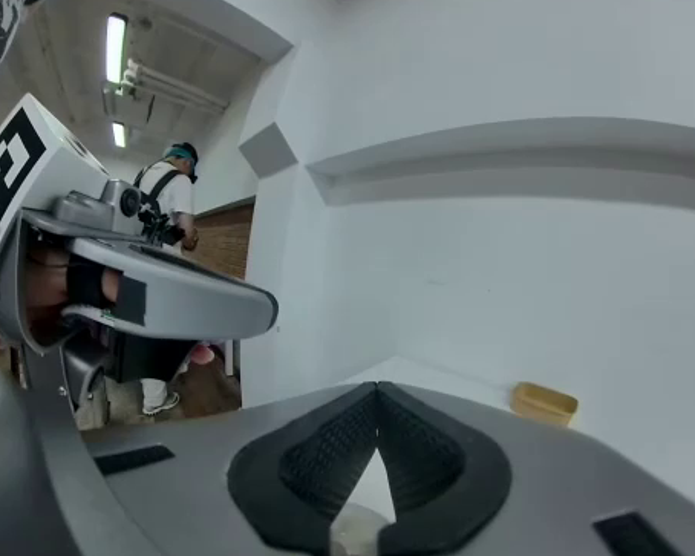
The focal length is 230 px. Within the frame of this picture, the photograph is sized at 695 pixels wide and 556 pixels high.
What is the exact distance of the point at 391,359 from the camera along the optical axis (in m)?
0.78

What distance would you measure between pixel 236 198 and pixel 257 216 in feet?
2.22

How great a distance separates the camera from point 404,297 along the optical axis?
806 mm

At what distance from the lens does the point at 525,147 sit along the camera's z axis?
1.683 ft

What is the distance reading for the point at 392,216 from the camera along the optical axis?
0.86 m

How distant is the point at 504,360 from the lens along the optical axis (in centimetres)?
56.4

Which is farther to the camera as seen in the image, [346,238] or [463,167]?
[346,238]

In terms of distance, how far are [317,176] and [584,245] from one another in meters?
1.08

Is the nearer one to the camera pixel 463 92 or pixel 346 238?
pixel 463 92

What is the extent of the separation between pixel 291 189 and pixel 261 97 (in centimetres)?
63.5

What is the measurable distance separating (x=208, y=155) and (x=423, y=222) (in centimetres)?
318.2

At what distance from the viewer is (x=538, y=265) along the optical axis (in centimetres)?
51.0

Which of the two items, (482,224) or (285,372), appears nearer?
(482,224)

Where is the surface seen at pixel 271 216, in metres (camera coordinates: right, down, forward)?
(-0.381, -0.301, 1.113)

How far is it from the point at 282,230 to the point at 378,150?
0.54m

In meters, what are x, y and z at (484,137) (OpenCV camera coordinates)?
(0.391, -0.413, 0.531)

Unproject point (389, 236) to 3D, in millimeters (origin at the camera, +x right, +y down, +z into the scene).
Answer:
(160, -159, 863)

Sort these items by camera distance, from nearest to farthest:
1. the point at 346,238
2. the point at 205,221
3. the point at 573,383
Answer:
the point at 573,383, the point at 346,238, the point at 205,221

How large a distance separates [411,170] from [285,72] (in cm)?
83.2

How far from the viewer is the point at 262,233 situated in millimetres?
1171

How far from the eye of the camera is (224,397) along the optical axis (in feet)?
5.16

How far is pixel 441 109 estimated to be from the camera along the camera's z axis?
1.833ft

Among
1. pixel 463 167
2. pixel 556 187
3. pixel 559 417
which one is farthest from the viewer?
pixel 463 167
